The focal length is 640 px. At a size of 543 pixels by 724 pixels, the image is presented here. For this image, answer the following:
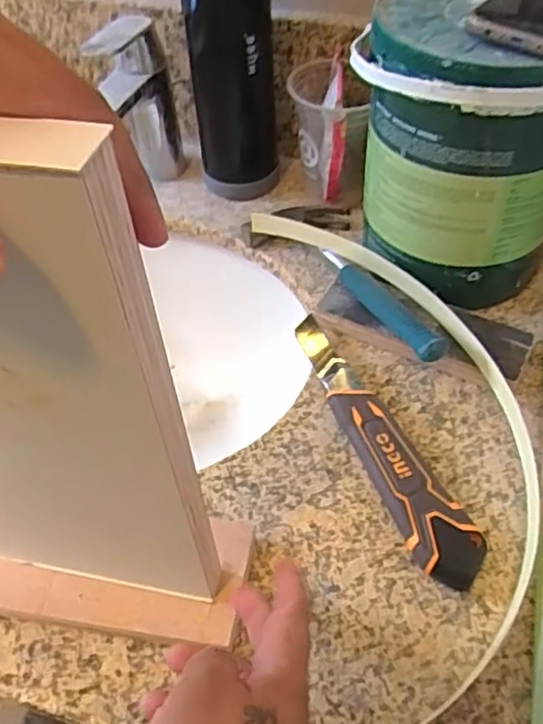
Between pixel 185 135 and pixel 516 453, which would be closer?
pixel 516 453

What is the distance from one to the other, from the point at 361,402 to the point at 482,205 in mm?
175

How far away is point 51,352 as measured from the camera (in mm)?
229

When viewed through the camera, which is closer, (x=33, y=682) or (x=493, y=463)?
(x=33, y=682)

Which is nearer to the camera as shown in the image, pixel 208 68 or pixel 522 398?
pixel 522 398

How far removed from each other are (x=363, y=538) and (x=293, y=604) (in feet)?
0.435

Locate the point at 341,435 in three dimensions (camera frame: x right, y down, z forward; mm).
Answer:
(54, 56, 490)

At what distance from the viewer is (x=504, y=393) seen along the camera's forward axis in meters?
0.481

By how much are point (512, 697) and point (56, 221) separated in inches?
14.27

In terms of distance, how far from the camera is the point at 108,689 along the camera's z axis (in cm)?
38.1

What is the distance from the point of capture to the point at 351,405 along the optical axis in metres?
0.487

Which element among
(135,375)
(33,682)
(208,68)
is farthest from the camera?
(208,68)

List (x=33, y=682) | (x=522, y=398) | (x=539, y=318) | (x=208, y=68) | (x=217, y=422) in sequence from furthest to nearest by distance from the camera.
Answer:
(x=217, y=422)
(x=208, y=68)
(x=539, y=318)
(x=522, y=398)
(x=33, y=682)

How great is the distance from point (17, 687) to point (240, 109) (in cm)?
52.3

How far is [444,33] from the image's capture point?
1.459 ft

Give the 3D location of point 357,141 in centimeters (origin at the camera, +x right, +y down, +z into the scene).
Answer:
(8.1, -20.7, 60.7)

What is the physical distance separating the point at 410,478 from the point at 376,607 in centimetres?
9.0

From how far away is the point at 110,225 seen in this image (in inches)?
7.20

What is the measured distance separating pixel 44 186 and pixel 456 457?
38.2cm

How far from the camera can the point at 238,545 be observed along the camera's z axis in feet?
1.375

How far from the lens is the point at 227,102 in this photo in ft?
2.162

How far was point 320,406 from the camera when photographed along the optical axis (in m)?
0.511

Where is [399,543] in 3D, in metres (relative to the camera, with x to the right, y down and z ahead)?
(0.087, 0.123, 0.434)
